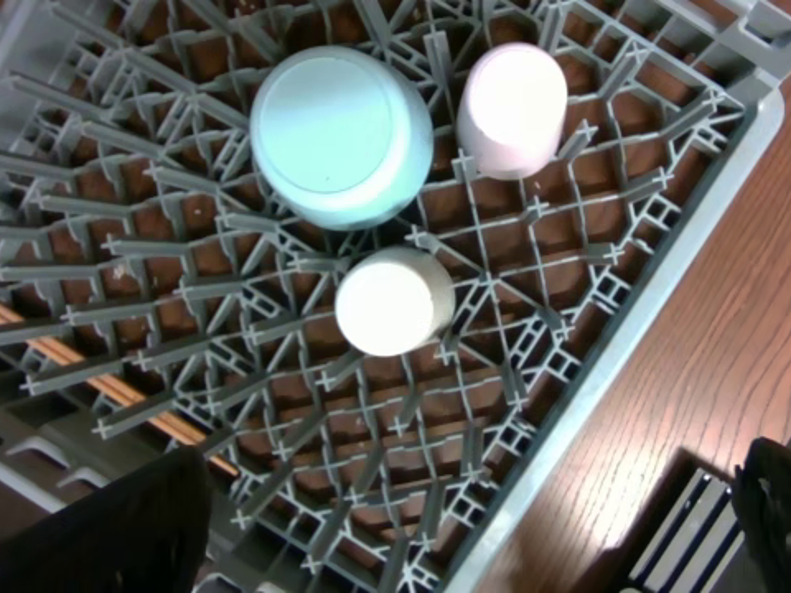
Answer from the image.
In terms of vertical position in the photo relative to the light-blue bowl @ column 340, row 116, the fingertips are further down.
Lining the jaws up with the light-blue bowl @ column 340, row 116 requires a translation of 7.6cm left and 3.5cm up.
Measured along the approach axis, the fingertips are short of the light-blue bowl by 26.1cm.
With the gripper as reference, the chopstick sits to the left.
